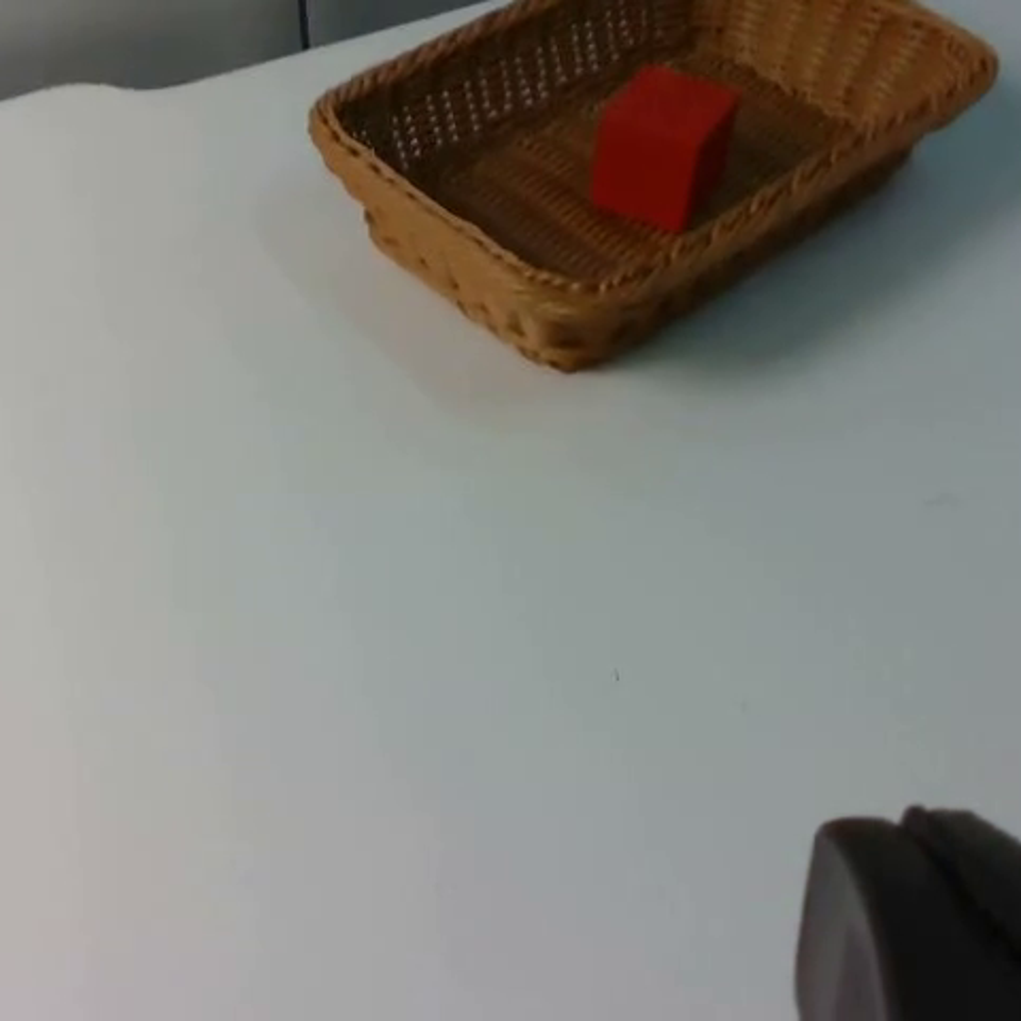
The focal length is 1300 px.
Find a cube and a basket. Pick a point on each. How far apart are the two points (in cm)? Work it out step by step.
Cube: at (662, 147), depth ≈ 59.2 cm
Basket: at (492, 288), depth ≈ 54.4 cm
Difference across the image ≈ 10.7 cm
Depth difference = 59.2 - 54.4 = 4.8 cm
Total distance = sqrt(difference across the image^2 + depth difference^2) = sqrt(10.7^2 + 4.8^2) = 11.7 cm
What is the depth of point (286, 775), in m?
0.458
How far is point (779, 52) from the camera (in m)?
0.697
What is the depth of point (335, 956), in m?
0.417
